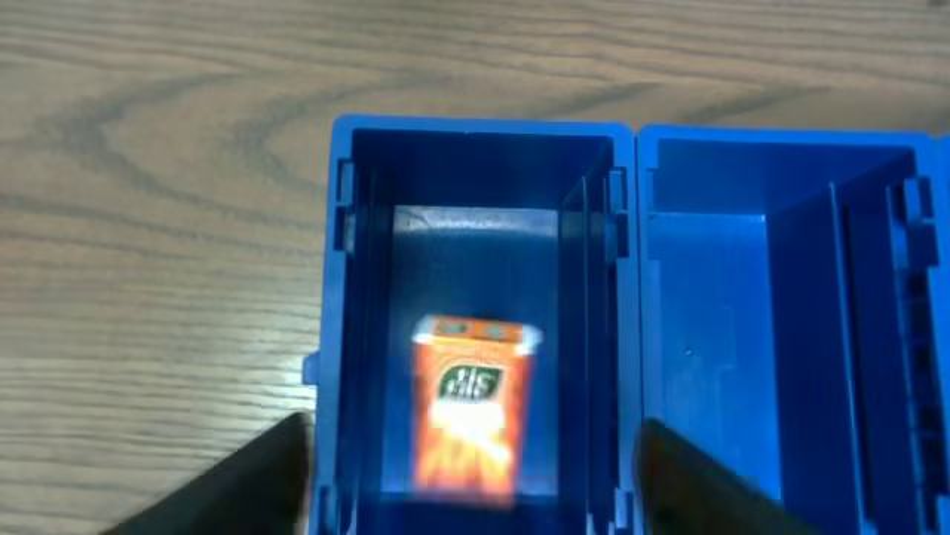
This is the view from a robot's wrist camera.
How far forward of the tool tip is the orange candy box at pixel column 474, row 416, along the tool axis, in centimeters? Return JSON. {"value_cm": 6.3}
